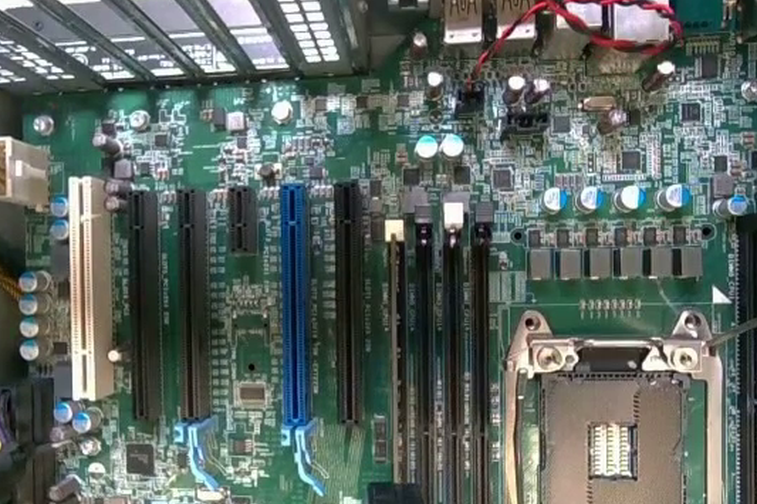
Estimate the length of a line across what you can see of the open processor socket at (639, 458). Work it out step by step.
Physical size ≈ 7.8 cm
Edges: (504, 458), (722, 458)
Size in pixels = 722 - 504 = 218 px
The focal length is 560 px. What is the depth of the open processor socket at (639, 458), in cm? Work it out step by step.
Distance from the camera = focal length * physical size / size in pixels = 560 * 7.8 / 218 = 20.0 cm
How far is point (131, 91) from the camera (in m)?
0.226
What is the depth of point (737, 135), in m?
0.199
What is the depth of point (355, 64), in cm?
20.8
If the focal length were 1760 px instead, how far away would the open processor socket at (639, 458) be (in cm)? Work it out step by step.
Distance from the camera = focal length * physical size / size in pixels = 1760 * 7.8 / 218 = 63.0 cm
